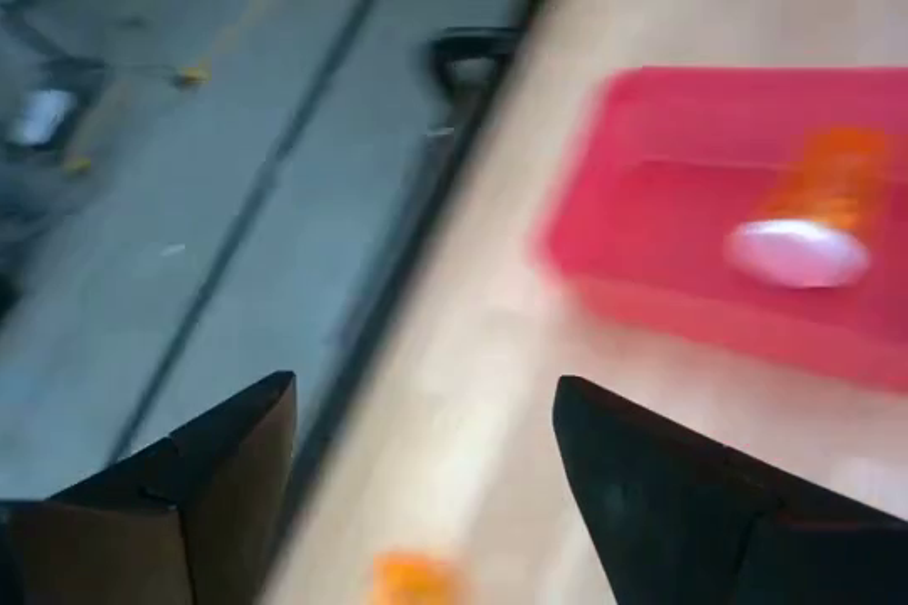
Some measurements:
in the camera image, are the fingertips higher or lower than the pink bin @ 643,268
lower
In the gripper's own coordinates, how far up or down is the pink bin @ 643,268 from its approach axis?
down by 0.030 m
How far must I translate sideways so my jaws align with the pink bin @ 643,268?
right by 0.142 m
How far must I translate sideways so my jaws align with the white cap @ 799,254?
right by 0.189 m
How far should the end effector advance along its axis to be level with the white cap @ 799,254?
0.153 m
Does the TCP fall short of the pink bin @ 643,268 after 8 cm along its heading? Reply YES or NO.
YES
